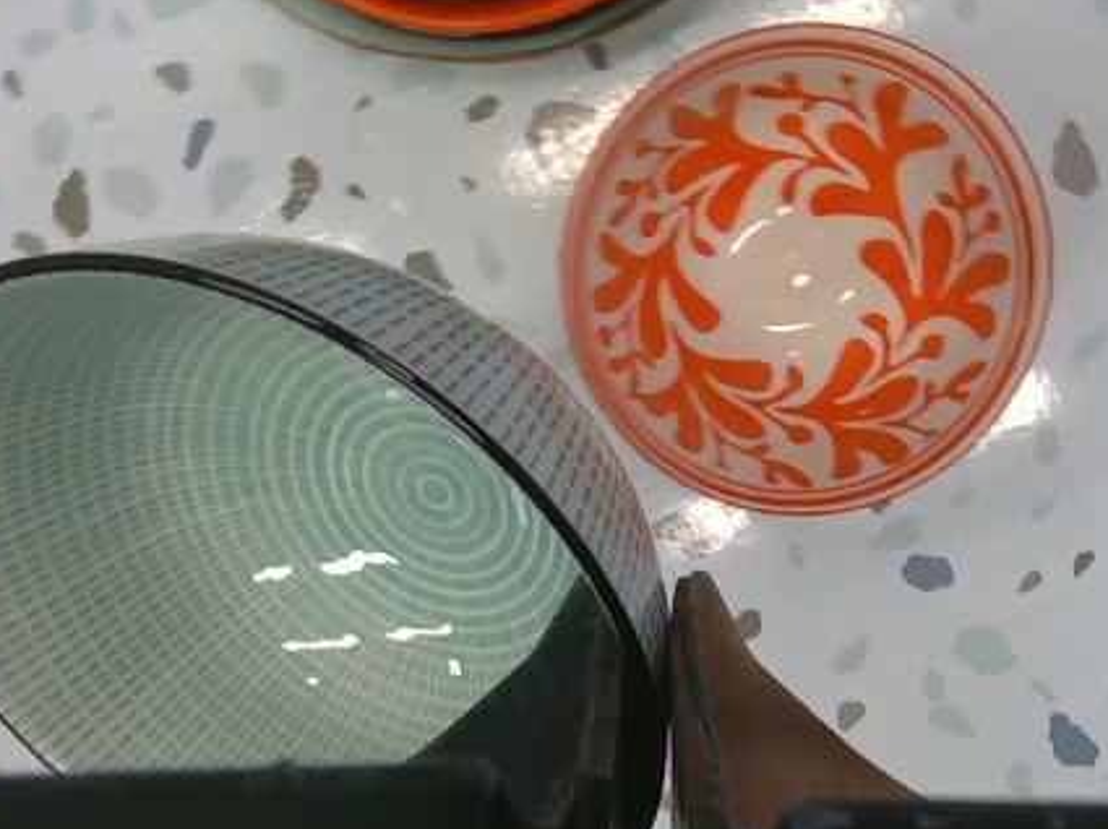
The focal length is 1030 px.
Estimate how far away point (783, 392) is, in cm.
28.6
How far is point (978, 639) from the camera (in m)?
0.319
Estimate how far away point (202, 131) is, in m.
0.304
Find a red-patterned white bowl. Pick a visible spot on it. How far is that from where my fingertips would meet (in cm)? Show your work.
Where the fingertips would meet: at (647, 585), depth ≈ 14.9 cm
Red-patterned white bowl: at (806, 269), depth ≈ 28.5 cm
Forward = object depth - fingertip depth = 28.5 - 14.9 = 13.6 cm
Right of the fingertips ≈ 4.3 cm
Down from the fingertips ≈ -7.1 cm
Distance = sqrt(forward^2 + right^2 + down^2) = sqrt(13.6^2 + 4.3^2 + (-7.1)^2) = 15.9 cm
